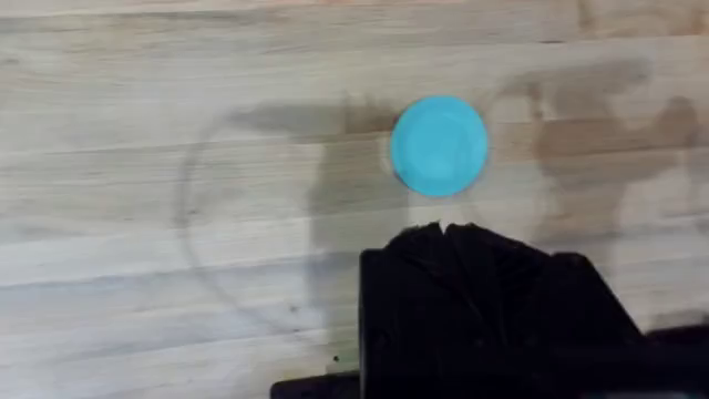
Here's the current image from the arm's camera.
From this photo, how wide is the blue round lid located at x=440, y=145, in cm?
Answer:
11.5
